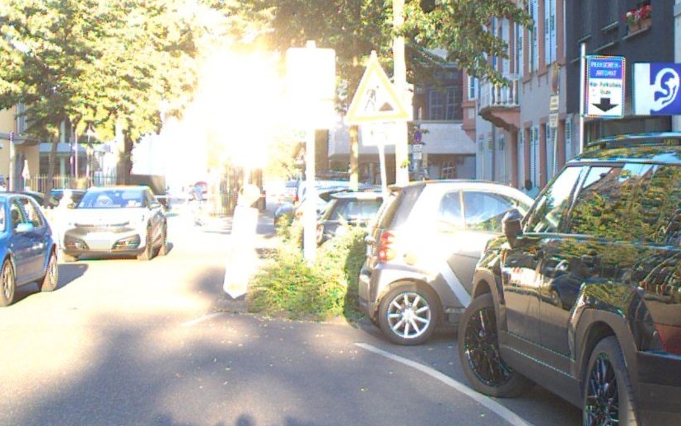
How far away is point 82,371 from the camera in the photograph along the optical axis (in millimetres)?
11037

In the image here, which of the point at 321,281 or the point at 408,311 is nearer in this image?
the point at 408,311

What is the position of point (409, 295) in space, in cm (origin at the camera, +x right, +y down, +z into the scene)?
(67, 76, 1279)

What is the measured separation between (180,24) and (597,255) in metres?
62.5

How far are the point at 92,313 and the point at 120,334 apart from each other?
2.76 meters

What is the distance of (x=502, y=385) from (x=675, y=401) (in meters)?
3.44

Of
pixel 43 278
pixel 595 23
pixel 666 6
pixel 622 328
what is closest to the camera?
pixel 622 328

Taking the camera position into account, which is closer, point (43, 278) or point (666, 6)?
point (43, 278)

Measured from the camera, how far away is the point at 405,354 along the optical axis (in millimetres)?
11959

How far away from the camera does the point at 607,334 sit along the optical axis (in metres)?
7.15

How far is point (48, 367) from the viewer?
11.1 meters

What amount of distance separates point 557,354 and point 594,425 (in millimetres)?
553

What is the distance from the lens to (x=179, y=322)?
15360mm

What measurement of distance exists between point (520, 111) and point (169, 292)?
2124 centimetres

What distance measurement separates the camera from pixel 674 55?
2310cm

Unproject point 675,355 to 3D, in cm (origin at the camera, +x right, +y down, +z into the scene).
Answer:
(155, 63, 611)

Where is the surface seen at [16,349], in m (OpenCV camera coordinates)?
(-2.97, 1.19, 12.41)

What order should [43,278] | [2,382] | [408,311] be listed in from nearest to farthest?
1. [2,382]
2. [408,311]
3. [43,278]

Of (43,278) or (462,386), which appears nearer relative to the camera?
(462,386)

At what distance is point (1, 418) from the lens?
863 centimetres

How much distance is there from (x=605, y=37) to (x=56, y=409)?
2121 cm

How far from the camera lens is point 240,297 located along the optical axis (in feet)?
63.0

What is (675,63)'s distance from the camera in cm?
2123
